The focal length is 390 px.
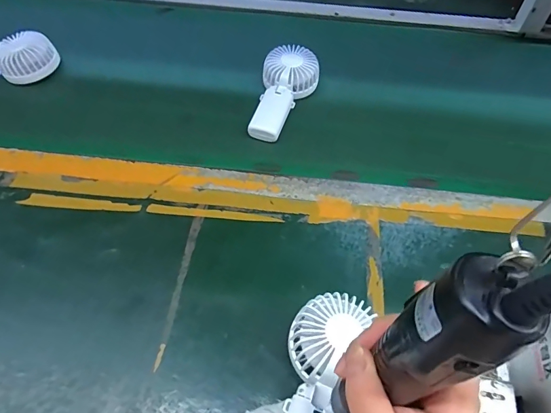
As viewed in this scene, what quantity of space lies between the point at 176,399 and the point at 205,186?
0.814 feet

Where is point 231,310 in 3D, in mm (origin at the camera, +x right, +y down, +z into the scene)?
(-47, 110, 411)

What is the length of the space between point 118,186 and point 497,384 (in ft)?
1.461

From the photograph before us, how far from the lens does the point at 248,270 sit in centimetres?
43.7

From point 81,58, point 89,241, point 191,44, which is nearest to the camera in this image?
point 89,241

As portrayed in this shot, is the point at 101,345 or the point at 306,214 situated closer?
the point at 101,345

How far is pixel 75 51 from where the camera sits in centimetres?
64.0

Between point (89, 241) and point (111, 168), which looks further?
point (111, 168)

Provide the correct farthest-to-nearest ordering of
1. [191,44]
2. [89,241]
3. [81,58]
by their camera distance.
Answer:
[191,44] > [81,58] > [89,241]

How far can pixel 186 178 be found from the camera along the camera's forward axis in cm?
50.8

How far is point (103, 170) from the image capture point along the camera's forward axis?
51.1cm

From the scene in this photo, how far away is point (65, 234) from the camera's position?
17.88 inches

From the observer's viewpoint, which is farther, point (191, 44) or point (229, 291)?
point (191, 44)

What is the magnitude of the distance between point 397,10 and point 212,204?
0.559 metres

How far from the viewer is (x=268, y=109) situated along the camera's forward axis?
560mm

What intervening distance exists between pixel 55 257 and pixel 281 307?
260 millimetres

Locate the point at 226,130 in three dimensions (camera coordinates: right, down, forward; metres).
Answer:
(-0.070, -0.109, 0.556)

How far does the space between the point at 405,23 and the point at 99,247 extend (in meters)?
0.665

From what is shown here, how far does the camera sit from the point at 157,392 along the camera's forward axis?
0.364 m

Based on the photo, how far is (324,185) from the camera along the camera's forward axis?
1.673ft

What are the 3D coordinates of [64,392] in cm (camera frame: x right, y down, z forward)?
(-19.8, 17.4, 36.3)

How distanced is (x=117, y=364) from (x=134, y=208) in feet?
0.596

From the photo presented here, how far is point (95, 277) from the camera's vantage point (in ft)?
1.394
